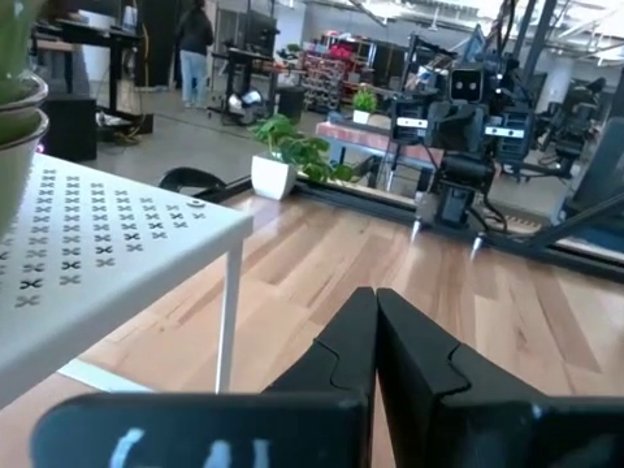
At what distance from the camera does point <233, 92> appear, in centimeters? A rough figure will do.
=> 407 cm
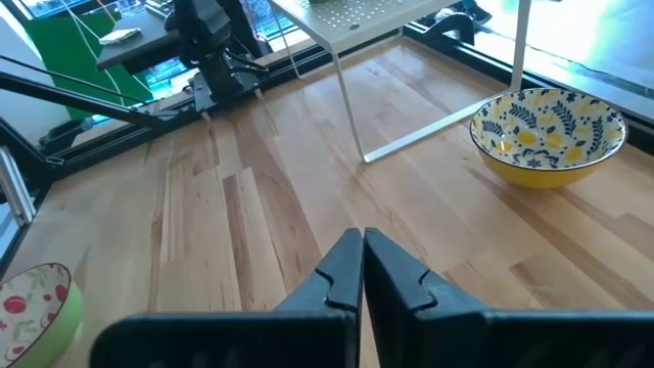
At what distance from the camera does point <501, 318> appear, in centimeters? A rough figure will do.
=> 4 cm
